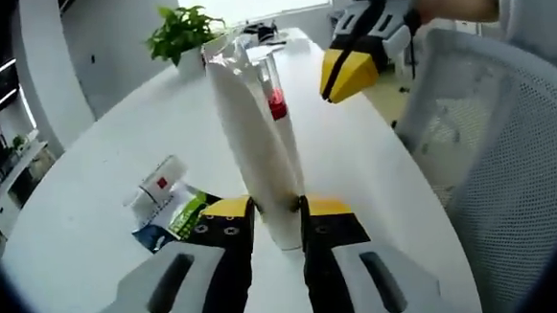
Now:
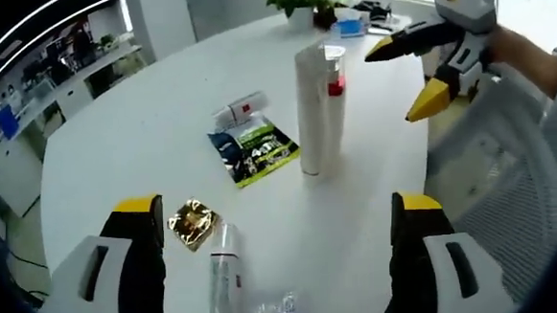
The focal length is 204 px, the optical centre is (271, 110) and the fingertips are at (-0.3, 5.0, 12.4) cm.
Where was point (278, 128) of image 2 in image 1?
[211, 194]
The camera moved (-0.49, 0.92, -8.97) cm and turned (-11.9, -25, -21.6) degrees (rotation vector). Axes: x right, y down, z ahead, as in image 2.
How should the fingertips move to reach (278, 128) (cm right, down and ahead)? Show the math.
Same point in image 1: (211, 194)
Lens distortion: small
Corrected for the turn = (211, 194) rotated by (11.9, 25, 21.6) degrees = (284, 136)
Shift in y = 136 − 128 = 8 px, too small to triangulate
Depth ≈ 36.4 cm
Right of the camera = (x − centre x) × depth / focal length = (278 − 271) × 36.4 / 204 = 1.2 cm
Down from the camera = (y − centre y) × depth / focal length = (128 − 110) × 36.4 / 204 = 3.2 cm
Offset = (right, down, depth) − fingertips = (1.2, 3.2, 36.4) − (-0.3, 5.0, 12.4) = (1.5, -1.8, 24.0) cm
Is that point where the fingertips would close? no
